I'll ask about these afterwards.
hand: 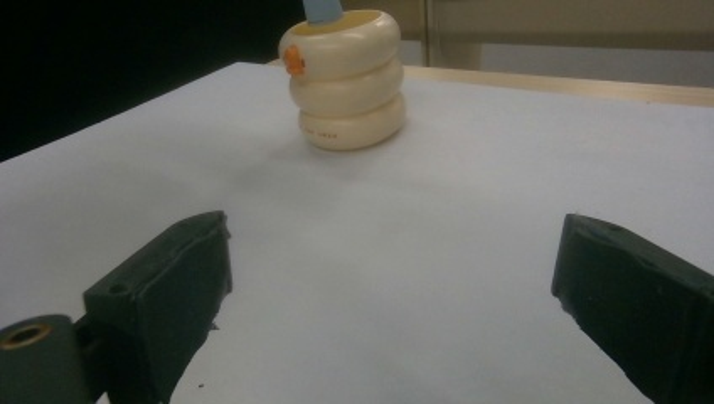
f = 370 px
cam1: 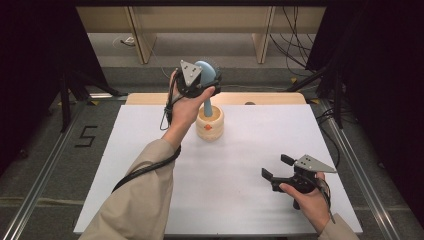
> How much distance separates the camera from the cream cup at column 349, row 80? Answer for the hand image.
Approximately 0.289 metres.
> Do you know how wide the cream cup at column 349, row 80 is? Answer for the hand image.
That'd be about 0.098 metres.
